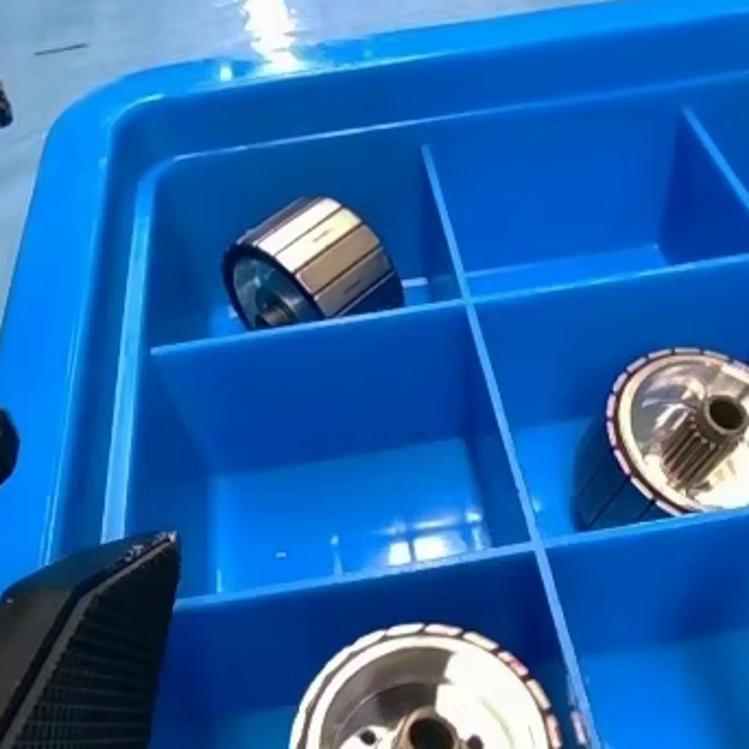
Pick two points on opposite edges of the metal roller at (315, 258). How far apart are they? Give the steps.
Physical size ≈ 3.4 cm
Opposite edges: (223, 274), (383, 247)
Apparent size = √((383 - 223)² + (274 - 247)²) = 162 px
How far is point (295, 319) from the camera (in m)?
0.17
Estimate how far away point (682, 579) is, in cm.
13.0
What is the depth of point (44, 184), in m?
0.15
